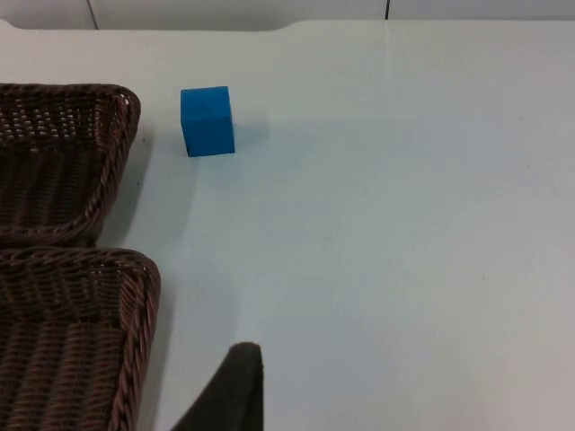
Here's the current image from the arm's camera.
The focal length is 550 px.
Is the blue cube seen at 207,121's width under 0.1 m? yes
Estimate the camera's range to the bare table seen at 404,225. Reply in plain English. From the viewpoint of this photo, the bare table seen at 404,225 is 50.1 cm away.
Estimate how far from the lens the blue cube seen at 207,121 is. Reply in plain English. The camera sees the blue cube seen at 207,121 at a depth of 53.9 cm.
